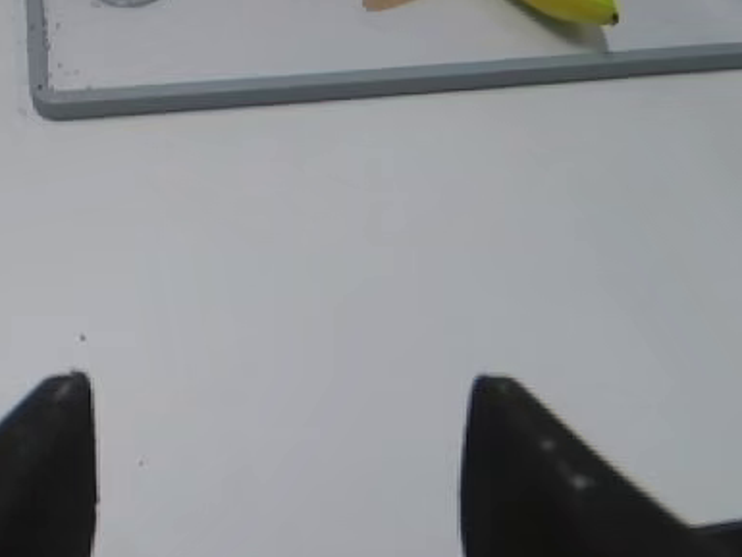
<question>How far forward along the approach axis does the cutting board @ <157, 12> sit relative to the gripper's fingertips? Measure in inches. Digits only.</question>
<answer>13.8</answer>
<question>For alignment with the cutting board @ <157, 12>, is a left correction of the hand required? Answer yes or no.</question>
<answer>Yes.</answer>
